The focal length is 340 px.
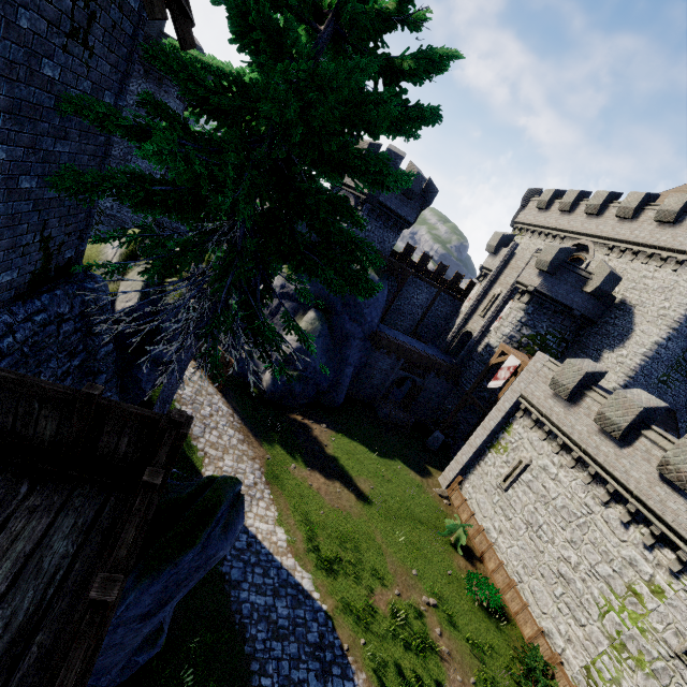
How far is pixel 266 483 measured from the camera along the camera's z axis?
52.5 ft

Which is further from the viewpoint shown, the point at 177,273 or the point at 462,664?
the point at 462,664

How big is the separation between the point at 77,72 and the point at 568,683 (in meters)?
23.5

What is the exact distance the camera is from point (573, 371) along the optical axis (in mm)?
17531

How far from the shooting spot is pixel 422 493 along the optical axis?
21391 millimetres

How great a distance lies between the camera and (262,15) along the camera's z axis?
4469mm

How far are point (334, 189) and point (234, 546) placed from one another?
25.3m

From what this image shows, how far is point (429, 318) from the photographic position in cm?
3428

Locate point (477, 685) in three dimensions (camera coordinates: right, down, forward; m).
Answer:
(5.00, 12.78, 12.84)

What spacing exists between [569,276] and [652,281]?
470 centimetres

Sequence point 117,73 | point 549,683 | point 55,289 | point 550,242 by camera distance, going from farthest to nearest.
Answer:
point 550,242 → point 549,683 → point 55,289 → point 117,73

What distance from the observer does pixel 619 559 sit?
45.8 feet

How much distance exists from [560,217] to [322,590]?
34323 mm

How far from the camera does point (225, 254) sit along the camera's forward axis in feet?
20.5

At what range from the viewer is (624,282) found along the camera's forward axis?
24.2m

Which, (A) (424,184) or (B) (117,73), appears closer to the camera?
(B) (117,73)

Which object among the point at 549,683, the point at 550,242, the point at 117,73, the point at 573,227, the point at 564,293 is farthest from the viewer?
the point at 550,242

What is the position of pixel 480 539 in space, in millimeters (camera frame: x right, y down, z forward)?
(7794, 11157, 19562)

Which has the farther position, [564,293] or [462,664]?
[564,293]

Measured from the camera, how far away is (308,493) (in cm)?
1700

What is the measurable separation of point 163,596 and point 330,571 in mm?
9785

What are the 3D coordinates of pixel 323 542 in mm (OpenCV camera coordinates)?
(-864, 8664, 14945)

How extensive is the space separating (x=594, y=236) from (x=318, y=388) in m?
24.9
